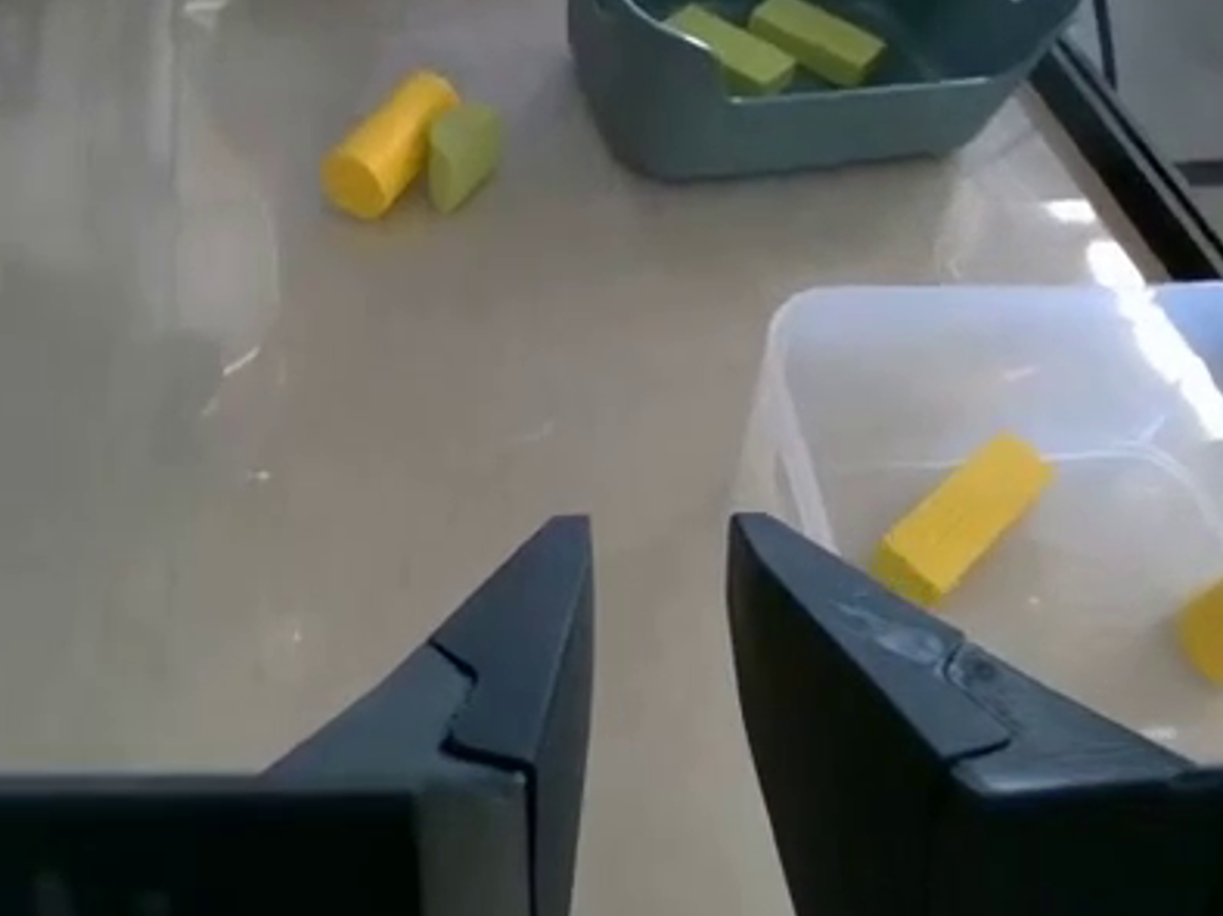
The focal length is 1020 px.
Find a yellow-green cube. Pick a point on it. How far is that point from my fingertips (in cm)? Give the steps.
Where the fingertips would meet: pixel (685, 566), depth: about 10.9 cm
Yellow-green cube: pixel (811, 32), depth: about 47.2 cm
Forward = object depth - fingertip depth = 47.2 - 10.9 = 36.3 cm
Right of the fingertips: about 9.5 cm
Down from the fingertips: about -18.7 cm
Distance = sqrt(forward^2 + right^2 + down^2) = sqrt(36.3^2 + 9.5^2 + (-18.7)^2) = 41.9 cm
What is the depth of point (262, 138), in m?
0.413
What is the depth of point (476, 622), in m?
0.079
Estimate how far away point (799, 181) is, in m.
0.436
